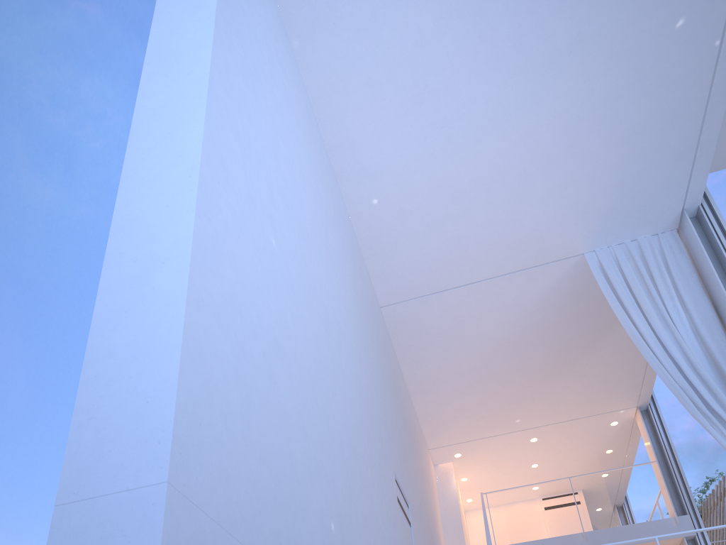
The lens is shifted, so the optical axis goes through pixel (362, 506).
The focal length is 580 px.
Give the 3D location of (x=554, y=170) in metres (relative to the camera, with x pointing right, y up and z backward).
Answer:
(0.96, 1.69, -2.93)

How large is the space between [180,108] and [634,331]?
253cm

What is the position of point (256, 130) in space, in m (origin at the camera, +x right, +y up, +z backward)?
(-0.30, 1.05, -1.63)

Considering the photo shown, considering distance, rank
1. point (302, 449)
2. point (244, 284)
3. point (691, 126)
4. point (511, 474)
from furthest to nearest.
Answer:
point (511, 474) → point (691, 126) → point (302, 449) → point (244, 284)

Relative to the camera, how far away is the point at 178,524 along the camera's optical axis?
842 millimetres

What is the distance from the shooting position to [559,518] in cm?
594

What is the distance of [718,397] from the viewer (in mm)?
2765

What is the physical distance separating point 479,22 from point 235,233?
1866 millimetres

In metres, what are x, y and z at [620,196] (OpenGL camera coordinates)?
(1.36, 1.64, -3.08)

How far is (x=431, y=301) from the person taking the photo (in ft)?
11.9

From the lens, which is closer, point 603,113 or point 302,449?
point 302,449

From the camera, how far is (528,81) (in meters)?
2.56

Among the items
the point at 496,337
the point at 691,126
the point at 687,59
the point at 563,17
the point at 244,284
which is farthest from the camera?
the point at 496,337

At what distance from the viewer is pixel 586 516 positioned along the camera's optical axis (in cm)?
587

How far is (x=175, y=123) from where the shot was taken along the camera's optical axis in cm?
128

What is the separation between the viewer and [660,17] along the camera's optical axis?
238 cm

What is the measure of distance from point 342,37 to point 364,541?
6.77 ft

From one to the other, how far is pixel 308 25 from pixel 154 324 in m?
2.09

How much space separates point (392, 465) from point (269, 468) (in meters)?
1.73

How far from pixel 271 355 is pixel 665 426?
165 inches

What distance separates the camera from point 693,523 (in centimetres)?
426

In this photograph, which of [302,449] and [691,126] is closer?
[302,449]

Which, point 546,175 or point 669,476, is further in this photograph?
point 669,476
